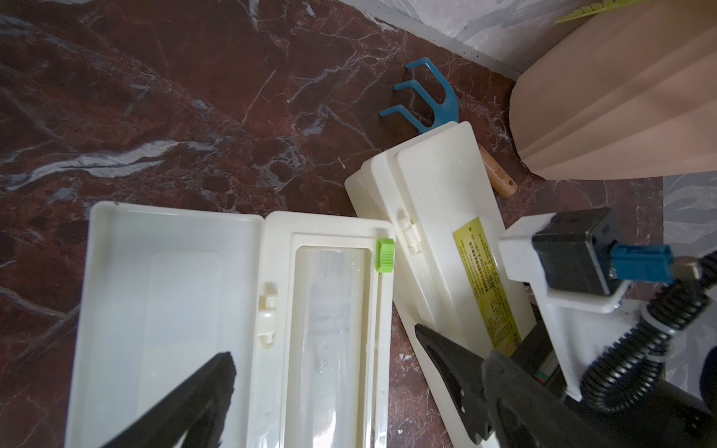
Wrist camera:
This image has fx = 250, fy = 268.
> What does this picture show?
A dark gripper reaches toward white plastic cases on a reddish-brown marbled surface, with a small blue rake and a pinkish pot nearby.
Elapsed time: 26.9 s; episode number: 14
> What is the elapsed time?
26.9 s
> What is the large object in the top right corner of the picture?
A pinkish-beige plant pot
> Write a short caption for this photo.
Robot gripper over white plastic cases
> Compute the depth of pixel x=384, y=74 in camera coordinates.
approx. 0.276 meters
